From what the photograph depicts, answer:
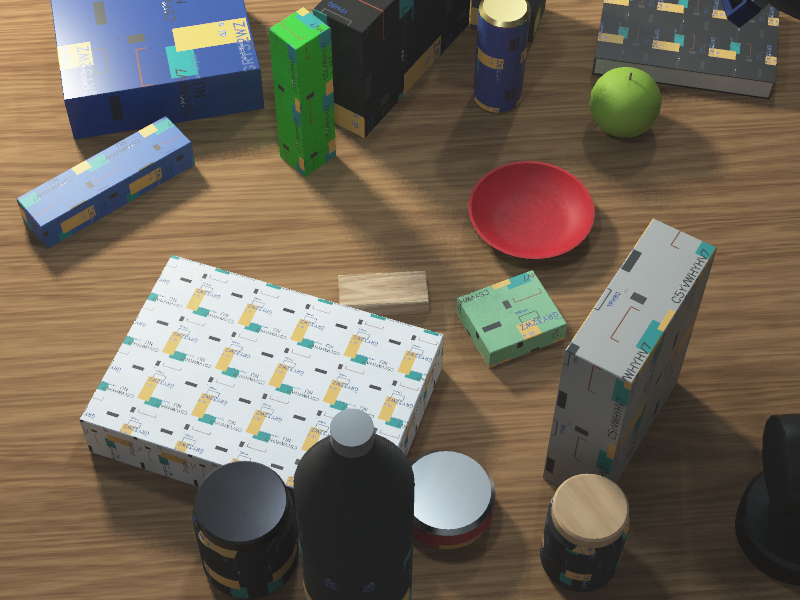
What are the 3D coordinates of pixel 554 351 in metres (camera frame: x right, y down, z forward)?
(0.148, 0.049, 1.414)

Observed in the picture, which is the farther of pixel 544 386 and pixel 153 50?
pixel 153 50

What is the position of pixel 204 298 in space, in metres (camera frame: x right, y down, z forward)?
(-0.183, -0.001, 1.377)

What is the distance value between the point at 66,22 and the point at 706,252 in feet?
2.485

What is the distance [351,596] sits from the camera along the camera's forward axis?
44.12 inches

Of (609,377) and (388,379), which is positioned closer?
(609,377)

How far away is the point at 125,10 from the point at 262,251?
0.329 m

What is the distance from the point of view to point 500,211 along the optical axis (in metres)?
1.509

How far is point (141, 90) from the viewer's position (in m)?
1.531

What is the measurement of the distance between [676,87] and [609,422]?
548 mm

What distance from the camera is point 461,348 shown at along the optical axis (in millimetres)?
1415

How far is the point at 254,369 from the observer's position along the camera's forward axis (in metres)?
1.331

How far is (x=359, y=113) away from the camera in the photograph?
1544 millimetres

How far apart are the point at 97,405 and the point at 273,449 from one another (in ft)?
0.540

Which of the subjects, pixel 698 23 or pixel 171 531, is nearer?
pixel 171 531

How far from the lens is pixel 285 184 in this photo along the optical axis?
60.37 inches

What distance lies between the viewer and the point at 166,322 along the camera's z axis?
1.361 metres
